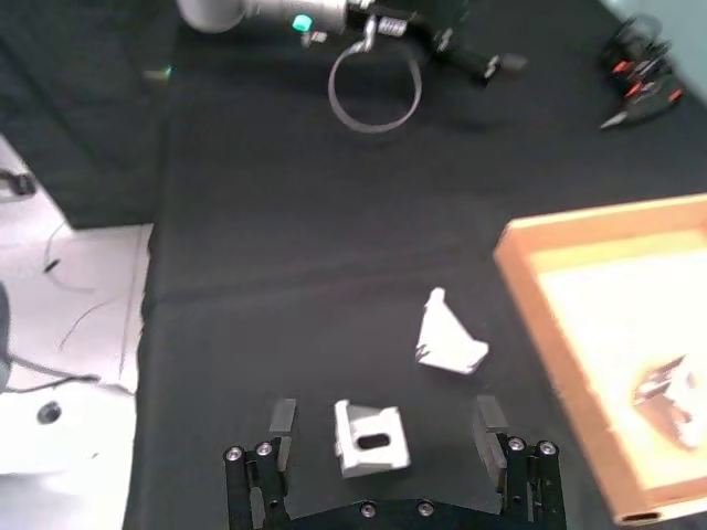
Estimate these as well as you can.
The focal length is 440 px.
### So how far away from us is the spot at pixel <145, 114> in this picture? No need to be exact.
41in.

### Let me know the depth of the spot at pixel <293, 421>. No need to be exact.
6in.

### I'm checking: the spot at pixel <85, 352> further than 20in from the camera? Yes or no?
Yes.

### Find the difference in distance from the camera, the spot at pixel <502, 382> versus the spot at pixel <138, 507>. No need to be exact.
2in.

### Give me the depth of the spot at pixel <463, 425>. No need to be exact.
11in.

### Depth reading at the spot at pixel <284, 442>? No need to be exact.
6in.

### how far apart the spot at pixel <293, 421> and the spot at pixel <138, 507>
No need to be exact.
7in.

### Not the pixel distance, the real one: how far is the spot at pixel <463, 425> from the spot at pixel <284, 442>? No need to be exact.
7in.

